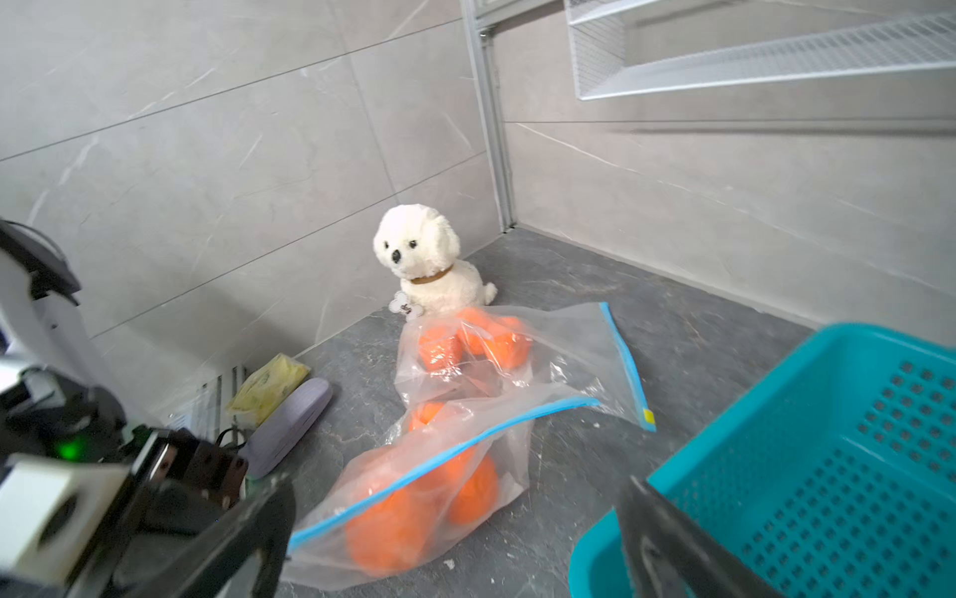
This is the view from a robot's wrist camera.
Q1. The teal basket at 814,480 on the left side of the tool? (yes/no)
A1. No.

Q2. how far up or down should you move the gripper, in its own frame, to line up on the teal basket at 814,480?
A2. The gripper's vertical error to the teal basket at 814,480, expressed in its own frame, is 189 mm down.

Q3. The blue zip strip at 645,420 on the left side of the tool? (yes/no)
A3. No.

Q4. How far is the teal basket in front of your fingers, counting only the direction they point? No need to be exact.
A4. Around 147 mm to go.

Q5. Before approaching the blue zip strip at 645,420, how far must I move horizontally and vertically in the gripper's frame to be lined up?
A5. It's 211 mm to the right and 203 mm down.

